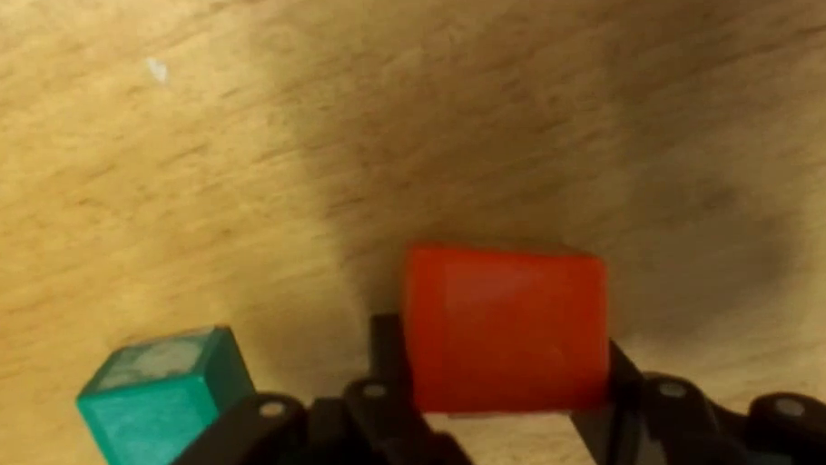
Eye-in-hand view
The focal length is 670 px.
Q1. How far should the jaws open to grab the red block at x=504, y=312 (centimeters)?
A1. 4.1 centimeters.

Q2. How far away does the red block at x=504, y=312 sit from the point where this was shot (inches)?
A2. 5.3 inches.

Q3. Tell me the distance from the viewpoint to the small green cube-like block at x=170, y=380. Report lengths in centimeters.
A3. 15.5 centimeters.

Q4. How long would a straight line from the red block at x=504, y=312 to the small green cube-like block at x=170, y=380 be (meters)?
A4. 0.078 meters.

